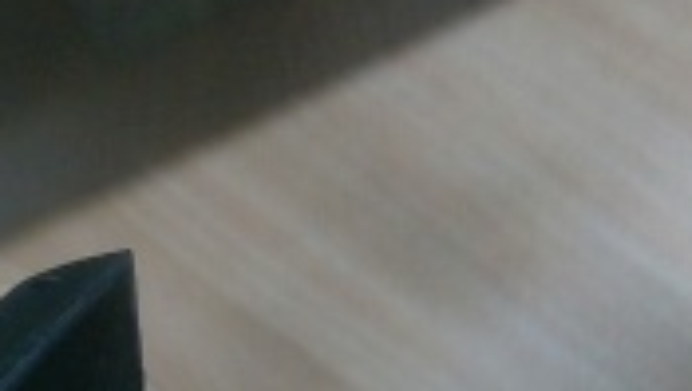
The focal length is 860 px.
what is distance of pixel (231, 112) to the camera
[millimeters] Roughly 186 mm.
What's the z-distance of pixel (436, 349) from the camera, in millimeters? Roughly 153 mm.
What's the range from the camera to pixel (622, 175), in millimeters? Roughly 170 mm.
Depth estimate for pixel (353, 92), please. [millimeters] Roughly 187 mm.
